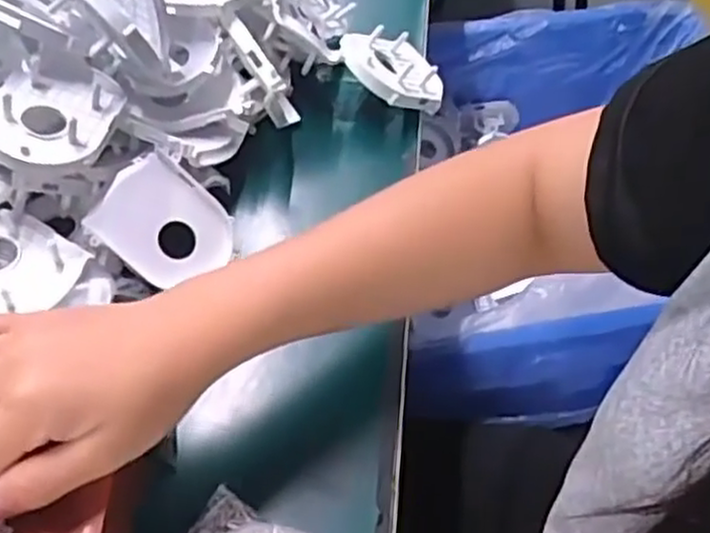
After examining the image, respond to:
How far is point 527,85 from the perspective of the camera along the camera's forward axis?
2.933ft

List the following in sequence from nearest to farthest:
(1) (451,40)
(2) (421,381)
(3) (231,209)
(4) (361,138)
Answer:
(3) (231,209), (4) (361,138), (2) (421,381), (1) (451,40)

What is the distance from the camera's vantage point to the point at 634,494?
0.278 metres

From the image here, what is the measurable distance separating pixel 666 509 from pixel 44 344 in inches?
9.73

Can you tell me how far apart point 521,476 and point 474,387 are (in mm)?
93

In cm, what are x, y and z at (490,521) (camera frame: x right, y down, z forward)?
(12.0, 22.5, 66.4)

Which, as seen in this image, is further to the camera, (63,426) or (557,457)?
(557,457)

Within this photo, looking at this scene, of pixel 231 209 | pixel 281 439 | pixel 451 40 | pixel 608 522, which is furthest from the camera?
pixel 451 40

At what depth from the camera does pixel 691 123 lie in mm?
302

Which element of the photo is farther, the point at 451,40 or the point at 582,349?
the point at 451,40

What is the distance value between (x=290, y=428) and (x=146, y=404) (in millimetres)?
148

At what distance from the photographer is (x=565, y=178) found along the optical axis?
38.7cm

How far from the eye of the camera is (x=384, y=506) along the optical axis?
38.2 cm

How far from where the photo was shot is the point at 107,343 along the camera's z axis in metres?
0.308

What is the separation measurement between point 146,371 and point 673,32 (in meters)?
0.754

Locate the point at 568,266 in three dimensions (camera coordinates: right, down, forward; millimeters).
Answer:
(115, 0, 405)

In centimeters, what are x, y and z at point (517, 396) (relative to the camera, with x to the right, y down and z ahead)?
(14.6, 11.7, 67.6)

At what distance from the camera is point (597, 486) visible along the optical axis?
30.8cm

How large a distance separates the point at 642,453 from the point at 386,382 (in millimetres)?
176

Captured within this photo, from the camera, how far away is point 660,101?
319mm

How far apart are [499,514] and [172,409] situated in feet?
1.424

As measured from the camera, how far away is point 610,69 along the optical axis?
882mm
